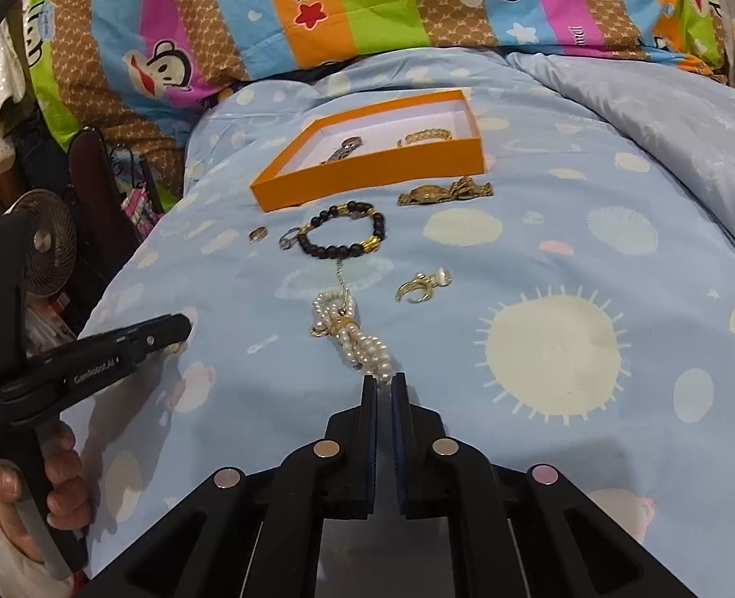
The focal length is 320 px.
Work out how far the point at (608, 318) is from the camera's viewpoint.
Approx. 4.5 inches.
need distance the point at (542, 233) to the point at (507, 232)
Approx. 0.8 inches.
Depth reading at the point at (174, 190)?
Approx. 28.6 inches.
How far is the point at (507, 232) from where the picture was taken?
Approx. 6.8 inches.
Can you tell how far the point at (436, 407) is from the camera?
Approx. 4.7 inches.
